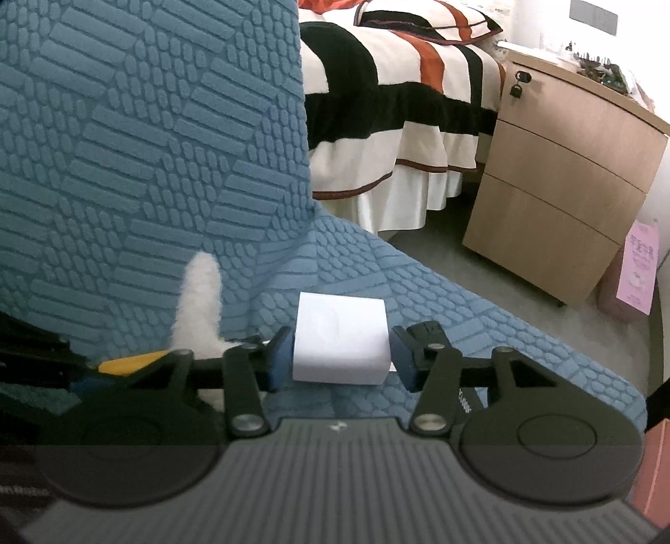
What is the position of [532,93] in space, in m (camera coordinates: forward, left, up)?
(0.513, -0.418, 0.362)

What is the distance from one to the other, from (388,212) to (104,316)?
496mm

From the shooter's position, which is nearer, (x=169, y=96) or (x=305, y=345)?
(x=305, y=345)

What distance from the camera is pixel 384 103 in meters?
0.40

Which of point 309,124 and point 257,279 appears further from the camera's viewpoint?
point 309,124

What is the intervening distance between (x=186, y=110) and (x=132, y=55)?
0.06 meters

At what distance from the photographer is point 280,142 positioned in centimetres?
25.1

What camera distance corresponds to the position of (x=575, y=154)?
513mm

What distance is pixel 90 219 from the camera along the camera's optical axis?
6.36 inches

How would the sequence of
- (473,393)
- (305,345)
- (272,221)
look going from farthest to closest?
(272,221)
(473,393)
(305,345)

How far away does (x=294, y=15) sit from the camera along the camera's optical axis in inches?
7.75

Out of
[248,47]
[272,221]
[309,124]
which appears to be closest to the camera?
[248,47]

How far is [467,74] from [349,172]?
0.43 m

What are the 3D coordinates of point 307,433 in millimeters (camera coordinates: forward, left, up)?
(53, 6, -34)

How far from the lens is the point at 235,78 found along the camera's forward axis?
7.77 inches

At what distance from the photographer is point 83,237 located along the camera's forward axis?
0.16 m

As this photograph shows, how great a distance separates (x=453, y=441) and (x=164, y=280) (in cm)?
23.2

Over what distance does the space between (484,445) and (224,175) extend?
0.794 feet

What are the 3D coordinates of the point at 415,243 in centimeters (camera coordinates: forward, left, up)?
(90.5, -21.9, 4.4)

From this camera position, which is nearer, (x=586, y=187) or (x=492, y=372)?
(x=492, y=372)

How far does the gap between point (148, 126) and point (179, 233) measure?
0.285ft

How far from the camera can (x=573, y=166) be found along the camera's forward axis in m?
0.53

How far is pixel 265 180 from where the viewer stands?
0.26 m
